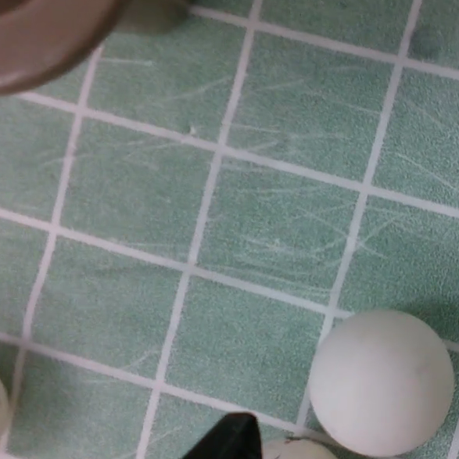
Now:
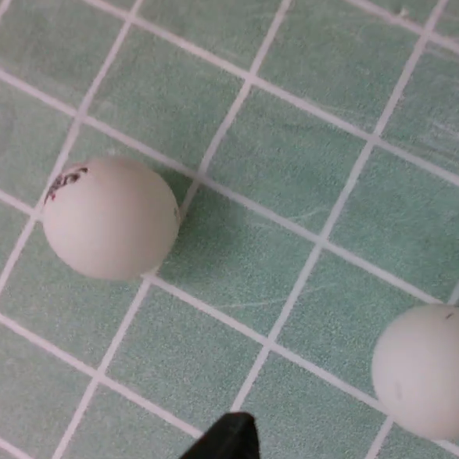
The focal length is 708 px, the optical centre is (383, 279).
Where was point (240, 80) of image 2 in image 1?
[44, 233]
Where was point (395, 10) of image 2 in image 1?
[184, 130]
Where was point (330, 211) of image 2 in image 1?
[160, 352]
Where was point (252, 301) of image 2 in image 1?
out of view
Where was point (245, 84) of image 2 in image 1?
[50, 236]
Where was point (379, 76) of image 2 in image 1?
[181, 202]
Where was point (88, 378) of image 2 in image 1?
out of view
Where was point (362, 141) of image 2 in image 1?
[178, 273]
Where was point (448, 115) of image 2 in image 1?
[259, 228]
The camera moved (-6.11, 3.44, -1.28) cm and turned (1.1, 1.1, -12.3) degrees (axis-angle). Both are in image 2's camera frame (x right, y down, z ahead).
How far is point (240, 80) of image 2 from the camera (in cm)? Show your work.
Match in image 1: (44, 233)
Lens distortion: small
With the camera's turn undone = (44, 233) rotated by (-1.1, -1.1, 12.3) degrees = (44, 173)
Disparity in x = 44 - 240 = -196 px
Pixels from centre = 44 - 383 = -339 px
Depth = (focal length * move right - pixels from centre * move ahead) / disparity = (708 * (-6.11) - (-339) * (-1.28)) / (-196) = (-4325.88 - 433.92) / (-196) = -4759.8 / (-196) = 24.3 cm
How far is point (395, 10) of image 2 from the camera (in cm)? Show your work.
Match in image 1: (184, 130)
Lens distortion: small
With the camera's turn undone = (184, 130) rotated by (-1.1, -1.1, 12.3) degrees = (205, 103)
Disparity in x = 205 - 395 = -190 px
Pixels from centre = 205 - 383 = -178 px
Depth = (focal length * move right - pixels from centre * move ahead) / disparity = (708 * (-6.11) - (-178) * (-1.28)) / (-190) = (-4325.88 - 227.84) / (-190) = -4553.72 / (-190) = 24.0 cm
